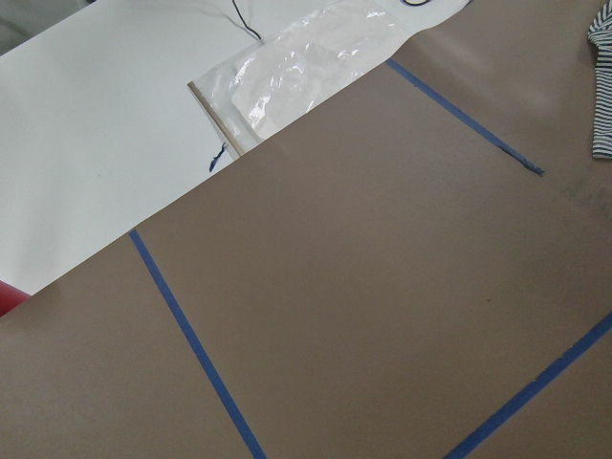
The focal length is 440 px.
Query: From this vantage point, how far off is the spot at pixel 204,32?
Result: About 34.0 inches.
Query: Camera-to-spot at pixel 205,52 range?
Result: About 32.9 inches.
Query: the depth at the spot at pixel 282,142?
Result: About 22.4 inches.
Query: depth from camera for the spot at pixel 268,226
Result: About 20.3 inches.
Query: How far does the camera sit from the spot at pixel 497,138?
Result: About 20.3 inches.
